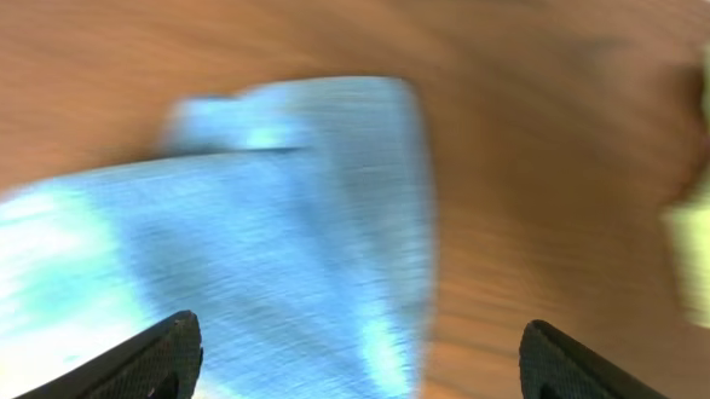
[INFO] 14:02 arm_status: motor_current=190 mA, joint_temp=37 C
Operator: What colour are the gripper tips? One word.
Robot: Black
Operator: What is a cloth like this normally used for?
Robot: Wiping or drying things.
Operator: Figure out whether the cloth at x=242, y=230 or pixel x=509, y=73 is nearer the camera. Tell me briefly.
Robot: That would be the cloth at x=242, y=230.
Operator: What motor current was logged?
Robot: The logged motor current was 190 mA.
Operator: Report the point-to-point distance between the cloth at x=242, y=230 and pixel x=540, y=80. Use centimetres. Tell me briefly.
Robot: Looks like 21.5cm.
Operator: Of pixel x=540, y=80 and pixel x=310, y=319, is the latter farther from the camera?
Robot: No
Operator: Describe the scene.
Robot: A blurry close-up shows a folded light blue cloth lying on a brown, wood-like surface. Two dark gripper tips reach in from the bottom edge, and a pale yellowish object is partly visible at the right.
